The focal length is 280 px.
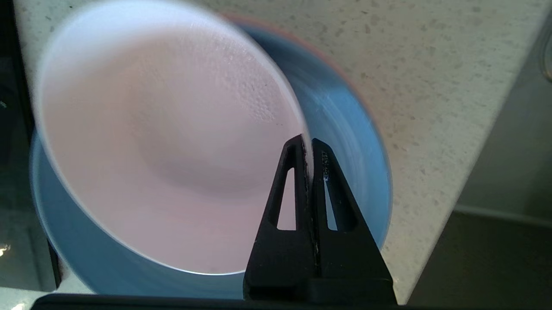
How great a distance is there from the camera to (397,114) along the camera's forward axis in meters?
0.175

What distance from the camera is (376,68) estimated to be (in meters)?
0.164

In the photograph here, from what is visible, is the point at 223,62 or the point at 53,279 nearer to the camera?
the point at 223,62

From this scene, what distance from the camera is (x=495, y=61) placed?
166mm

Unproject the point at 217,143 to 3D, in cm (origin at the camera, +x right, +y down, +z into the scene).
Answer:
(-3.7, -1.0, 17.6)

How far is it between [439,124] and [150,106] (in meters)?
0.182

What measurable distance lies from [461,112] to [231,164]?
15.1cm

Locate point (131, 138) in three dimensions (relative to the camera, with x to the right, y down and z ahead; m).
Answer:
(-0.090, -0.013, 0.173)

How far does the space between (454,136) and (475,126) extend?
14 mm

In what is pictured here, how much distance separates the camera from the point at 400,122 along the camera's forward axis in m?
0.177

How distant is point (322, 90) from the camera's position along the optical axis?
161 mm

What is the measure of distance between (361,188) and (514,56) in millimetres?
121

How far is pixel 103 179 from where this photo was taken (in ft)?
0.545

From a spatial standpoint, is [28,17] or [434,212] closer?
[28,17]

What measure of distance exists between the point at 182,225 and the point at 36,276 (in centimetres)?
13.0

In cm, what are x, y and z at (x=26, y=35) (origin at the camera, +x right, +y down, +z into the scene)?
(-13.6, -6.7, 15.1)

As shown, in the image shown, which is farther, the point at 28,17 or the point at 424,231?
the point at 424,231

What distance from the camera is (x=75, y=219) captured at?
0.565 ft

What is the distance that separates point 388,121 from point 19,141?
9.15 inches

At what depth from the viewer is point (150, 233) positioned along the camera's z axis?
18.1cm

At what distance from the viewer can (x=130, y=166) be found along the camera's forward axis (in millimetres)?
175
